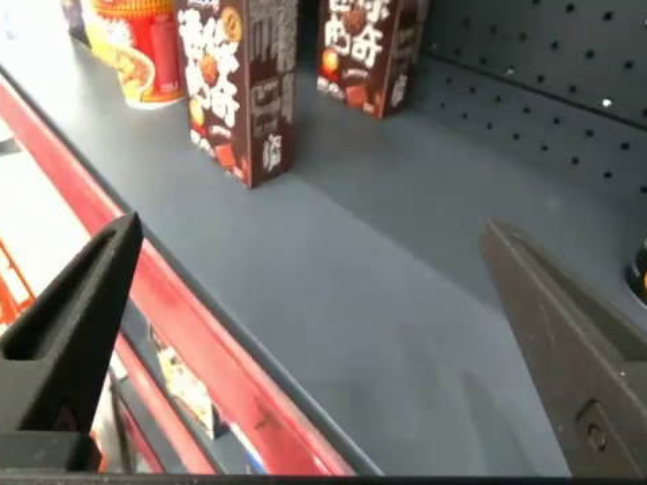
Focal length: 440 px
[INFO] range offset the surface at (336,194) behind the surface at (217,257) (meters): 0.05
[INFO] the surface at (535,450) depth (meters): 0.22
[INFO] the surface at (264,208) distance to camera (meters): 0.33
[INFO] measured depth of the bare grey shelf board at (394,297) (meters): 0.28
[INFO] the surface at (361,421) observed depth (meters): 0.23
